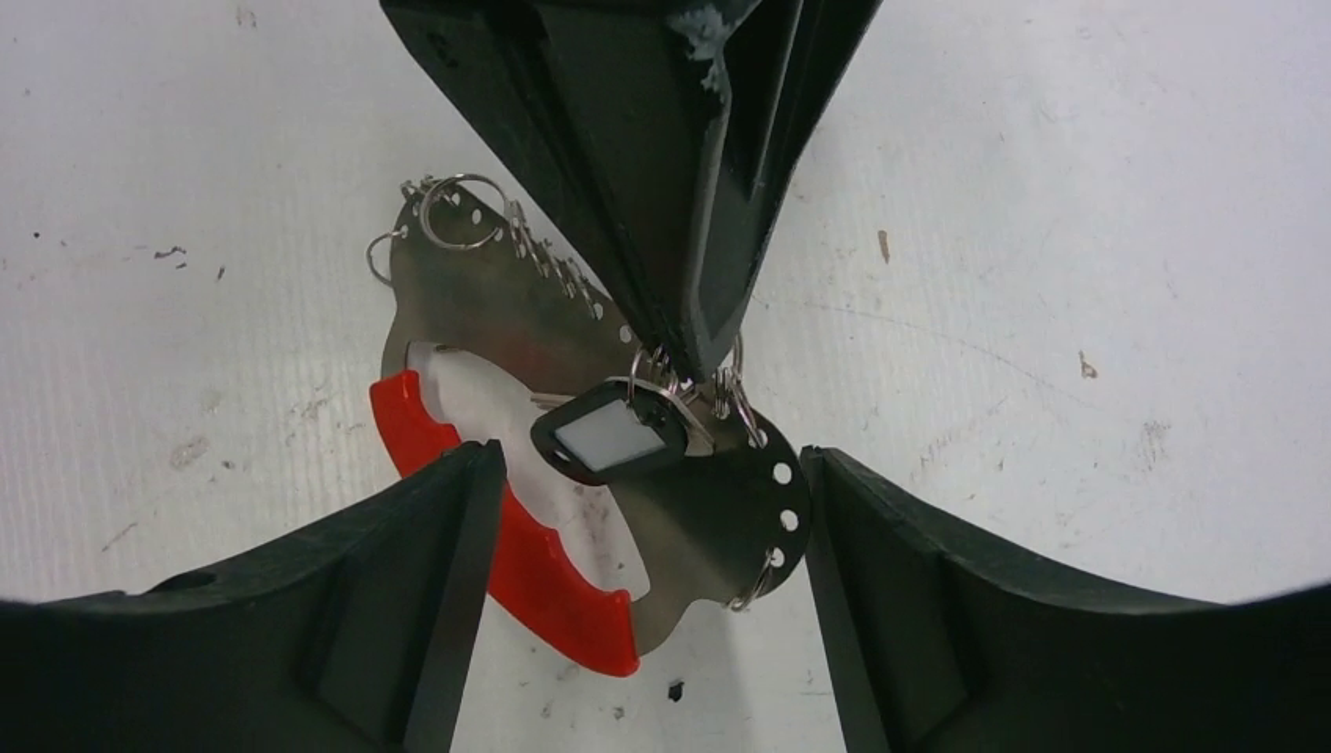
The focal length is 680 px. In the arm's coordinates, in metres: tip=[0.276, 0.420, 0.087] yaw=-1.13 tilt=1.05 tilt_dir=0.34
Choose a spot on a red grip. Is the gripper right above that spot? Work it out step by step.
Red grip: at (520, 573)
Spot straight below the gripper: (646, 458)
Error right in the picture ~ -0.028 m
Error up in the picture ~ -0.029 m
Picture right, in the arm's axes = (cos(yaw), sin(yaw)) = (cos(-1.13), sin(-1.13)) = (0.427, -0.904)
Picture up, in the arm's axes = (-sin(yaw), cos(yaw)) = (0.904, 0.427)
Move = error right * picture right + error up * picture up = -0.028 * (0.427, -0.904) + (-0.029) * (0.904, 0.427) = (-0.038, 0.013) m
Target = tip + move = (0.276, 0.420) + (-0.038, 0.013) = (0.238, 0.433) m
Distance to move = sqrt((-0.038)**2 + 0.013**2) = 0.040 m
Lined up (within 0.02 m)? 0.040 >= 0.02, so no
